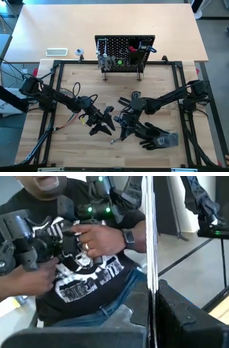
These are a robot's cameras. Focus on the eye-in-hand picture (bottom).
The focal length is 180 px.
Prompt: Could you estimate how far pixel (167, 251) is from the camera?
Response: Around 242.3 centimetres.

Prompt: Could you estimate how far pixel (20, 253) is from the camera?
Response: Around 48.2 centimetres.

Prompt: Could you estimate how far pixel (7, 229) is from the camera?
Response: Around 44.7 centimetres.

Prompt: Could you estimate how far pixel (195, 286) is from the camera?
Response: Around 152.0 centimetres.

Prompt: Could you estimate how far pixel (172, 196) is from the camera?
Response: Around 259.8 centimetres.

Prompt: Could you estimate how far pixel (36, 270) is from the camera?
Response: Around 52.0 centimetres.

